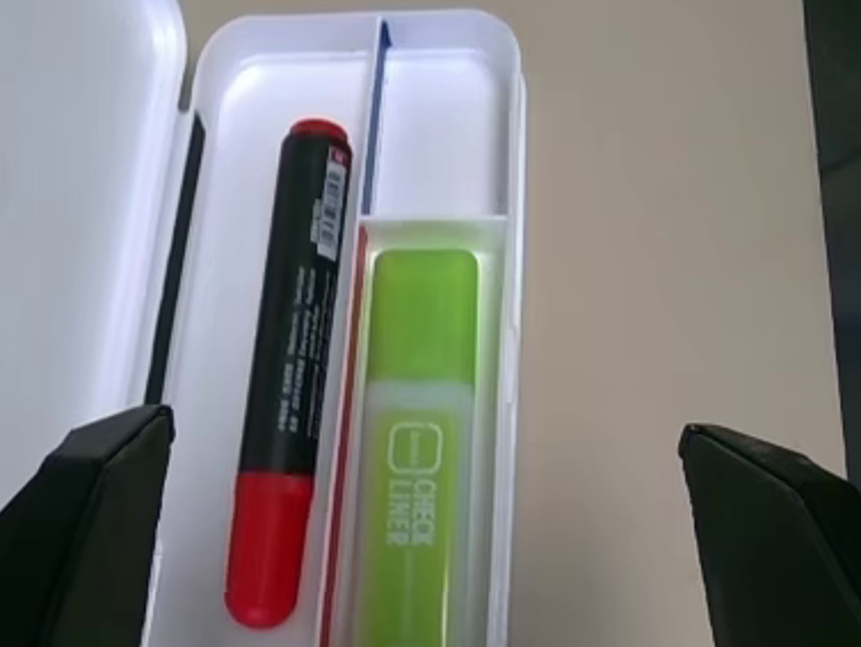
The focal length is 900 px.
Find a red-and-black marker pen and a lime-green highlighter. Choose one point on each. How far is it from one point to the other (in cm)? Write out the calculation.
Red-and-black marker pen: at (270, 494), depth ≈ 19.8 cm
Lime-green highlighter: at (414, 494), depth ≈ 19.6 cm
Gap in the image plane ≈ 3.1 cm
Depth gap = 19.8 − 19.6 = 0.2 cm
Total distance = √(gap in the image plane² + depth gap²) = √(3.1² + 0.2²) = 3.1 cm
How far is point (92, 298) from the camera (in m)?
0.212
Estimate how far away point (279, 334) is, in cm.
20.9
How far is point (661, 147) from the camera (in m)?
0.228
